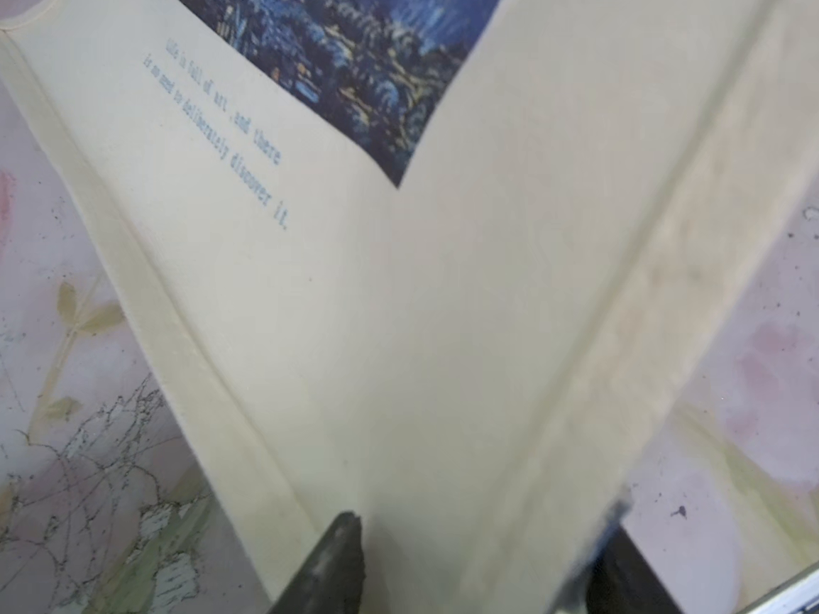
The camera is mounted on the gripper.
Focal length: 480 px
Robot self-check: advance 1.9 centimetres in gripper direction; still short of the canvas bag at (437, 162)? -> yes
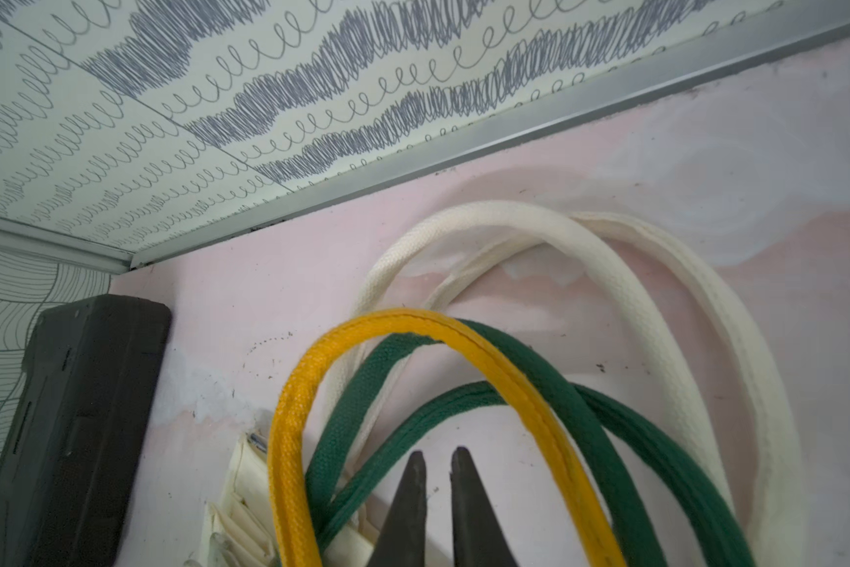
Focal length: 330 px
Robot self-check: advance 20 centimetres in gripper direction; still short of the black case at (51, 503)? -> no
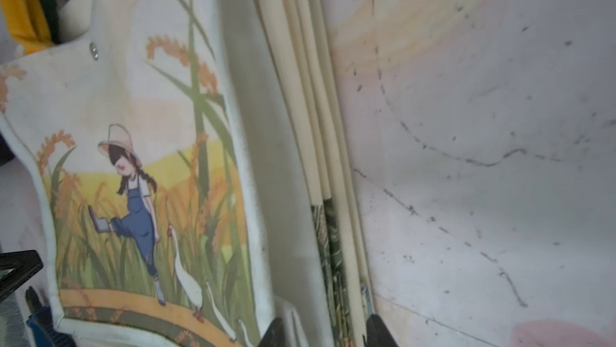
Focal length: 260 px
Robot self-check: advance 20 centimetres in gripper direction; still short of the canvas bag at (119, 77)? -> no
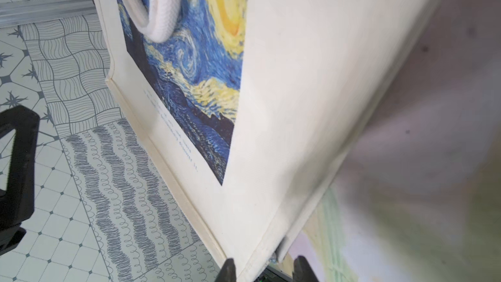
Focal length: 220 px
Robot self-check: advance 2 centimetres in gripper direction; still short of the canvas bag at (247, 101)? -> yes
